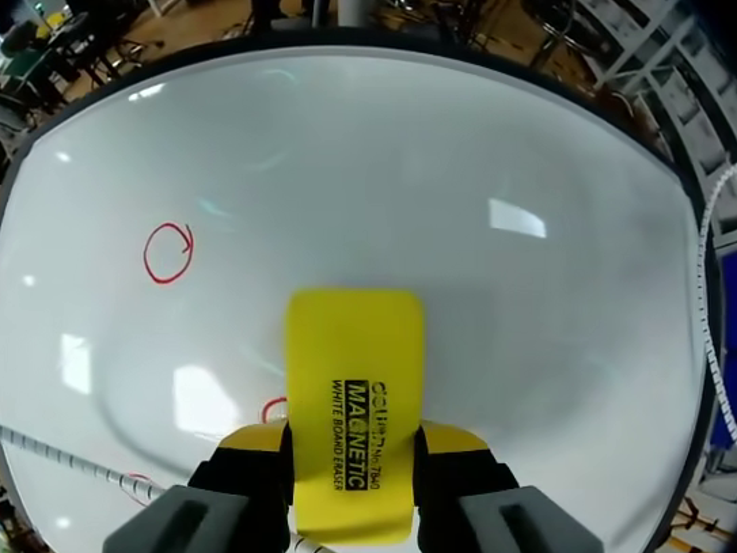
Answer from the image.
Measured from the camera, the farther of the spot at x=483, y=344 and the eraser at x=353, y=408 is the spot at x=483, y=344.
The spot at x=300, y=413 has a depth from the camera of 8.3 cm.
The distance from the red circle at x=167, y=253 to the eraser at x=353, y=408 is 12.2 cm.
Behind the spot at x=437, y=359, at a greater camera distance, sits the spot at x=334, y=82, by 2.7 cm.
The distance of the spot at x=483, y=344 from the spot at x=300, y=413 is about 8.8 cm.
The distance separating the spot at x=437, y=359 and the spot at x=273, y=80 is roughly 19.1 cm.
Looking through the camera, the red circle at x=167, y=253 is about 12.4 cm away.
